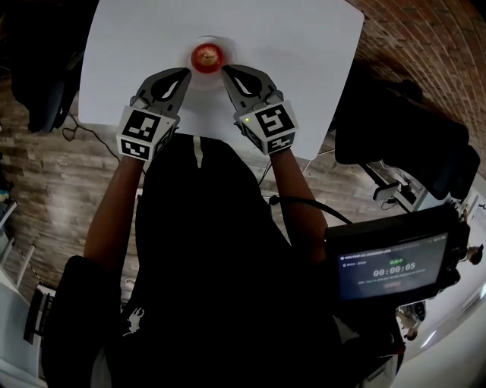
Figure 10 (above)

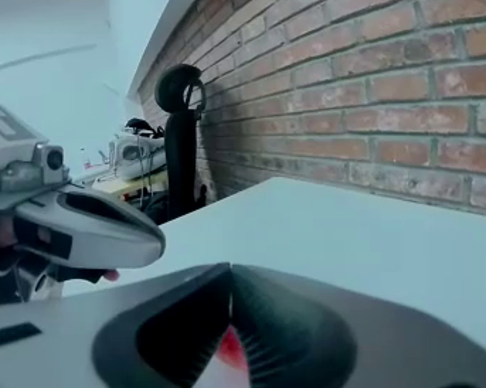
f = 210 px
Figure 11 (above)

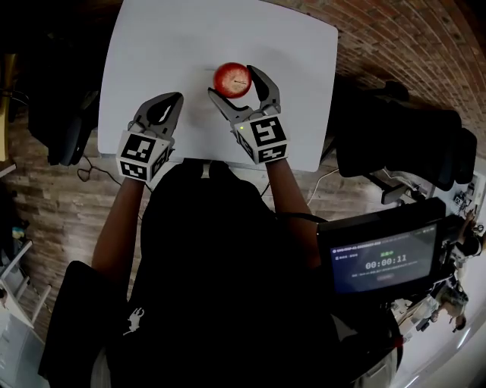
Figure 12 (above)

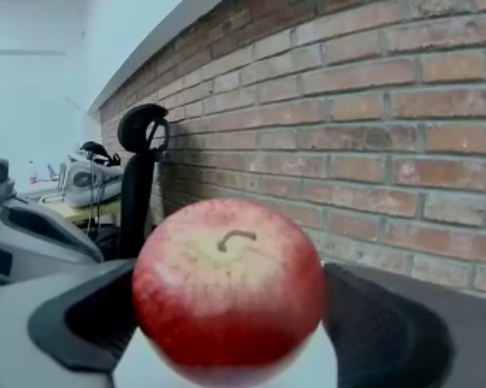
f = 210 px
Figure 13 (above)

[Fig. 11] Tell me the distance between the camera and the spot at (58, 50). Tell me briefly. Its depth is about 151.9 cm.
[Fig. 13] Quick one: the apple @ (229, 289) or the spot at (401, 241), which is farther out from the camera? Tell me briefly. The spot at (401, 241), by depth.
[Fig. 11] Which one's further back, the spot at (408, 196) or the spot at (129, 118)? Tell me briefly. The spot at (129, 118) is more distant.
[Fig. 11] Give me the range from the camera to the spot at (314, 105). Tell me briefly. It's roughly 46.4 cm from the lens.
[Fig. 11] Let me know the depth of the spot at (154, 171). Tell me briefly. Close to 112.5 cm.
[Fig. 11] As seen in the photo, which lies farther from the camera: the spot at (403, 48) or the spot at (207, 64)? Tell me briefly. It would be the spot at (207, 64).
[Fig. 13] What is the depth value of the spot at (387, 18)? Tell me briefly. Close to 26.5 cm.
